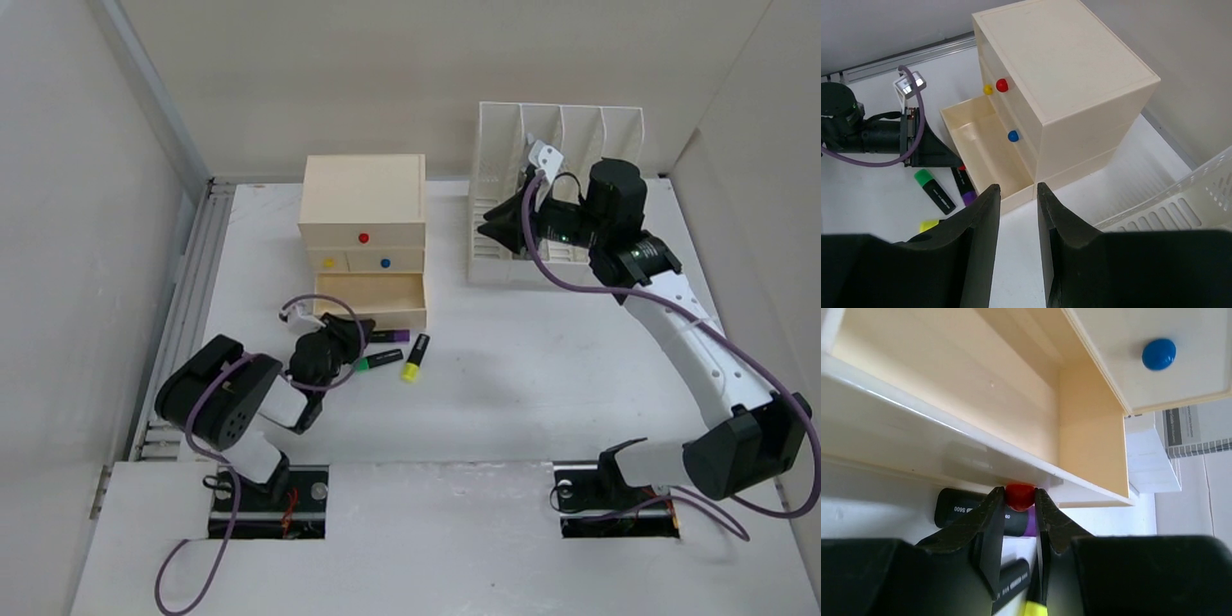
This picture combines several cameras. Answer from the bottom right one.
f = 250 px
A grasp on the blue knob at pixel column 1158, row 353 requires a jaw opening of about 2.0 centimeters.
